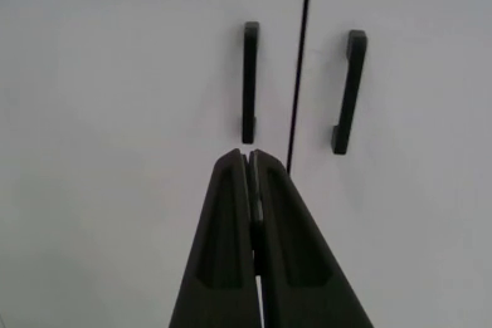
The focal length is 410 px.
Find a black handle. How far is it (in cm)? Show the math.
Position in the image: (356, 37)
Edge pixels: (339, 154), (359, 30)
Size in pixels = √((359 − 339)² + (154 − 30)²) = 126 px
Physical size ≈ 10.0 cm
Distance = focal length × physical size ÷ size in pixels = 410 × 10.0 ÷ 126 = 32.5 cm
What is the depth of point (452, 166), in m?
0.365
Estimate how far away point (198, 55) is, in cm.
34.9
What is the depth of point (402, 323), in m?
0.483
